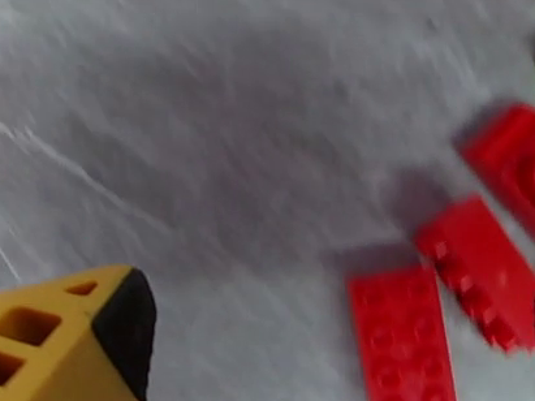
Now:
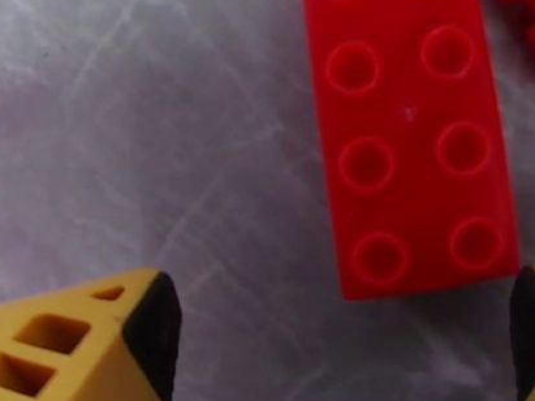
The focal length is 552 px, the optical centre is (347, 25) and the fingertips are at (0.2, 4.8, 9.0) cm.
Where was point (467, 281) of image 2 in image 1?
out of view
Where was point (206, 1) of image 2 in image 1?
[281, 287]
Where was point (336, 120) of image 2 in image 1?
[374, 362]
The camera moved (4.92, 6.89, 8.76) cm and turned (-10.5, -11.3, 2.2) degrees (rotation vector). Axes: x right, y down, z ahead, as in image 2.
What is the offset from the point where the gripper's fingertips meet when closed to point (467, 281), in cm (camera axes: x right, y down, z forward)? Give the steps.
Same point in image 1: out of view, so can't triangulate
Depth by eye ≈ 8.2 cm
Right of the camera ≈ 2.0 cm
Down from the camera ≈ 4.3 cm
From the fingertips = (right, down, depth) - fingertips = (2.0, 4.3, 8.2) - (0.2, 4.8, 9.0) = (1.8, -0.5, -0.8) cm
Between the fingers? yes
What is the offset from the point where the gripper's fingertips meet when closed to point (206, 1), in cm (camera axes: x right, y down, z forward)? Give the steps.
Same point in image 1: (281, 287)
Lens distortion: small
Corrected for the turn = (281, 287) rotated by (10.5, 11.3, -2.2) degrees = (399, 171)
Parallax in x = 399 - 206 = 193 px
Pixels from centre = 399 - 347 = 52 px
Depth = (focal length * move right - pixels from centre * move ahead) / parallax = (552 * 4.92 - 52 * 8.76) / 193 = (2715.84 - 455.52) / 193 = 2260.32 / 193 = 11.7 cm
Right of the camera = (x - centre x) * depth / focal length = (206 - 347) * 11.7 / 552 = -3.0 cm
Down from the camera = (y - centre y) * depth / focal length = (1 - 25) * 11.7 / 552 = -0.5 cm
From the fingertips = (right, down, depth) - fingertips = (-3.0, -0.5, 11.7) - (0.2, 4.8, 9.0) = (-3.2, -5.3, 2.7) cm
Between the fingers? no
